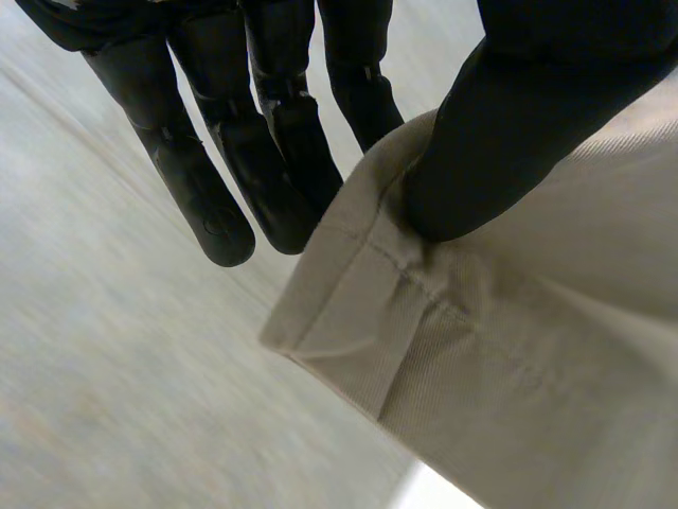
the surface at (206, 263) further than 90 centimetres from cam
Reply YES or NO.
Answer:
NO
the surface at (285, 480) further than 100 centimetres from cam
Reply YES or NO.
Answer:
NO
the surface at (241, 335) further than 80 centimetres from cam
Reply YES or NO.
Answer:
NO
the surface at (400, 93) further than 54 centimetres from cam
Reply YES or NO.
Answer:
YES
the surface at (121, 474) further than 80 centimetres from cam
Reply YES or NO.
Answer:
NO
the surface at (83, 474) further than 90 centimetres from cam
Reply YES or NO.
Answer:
NO
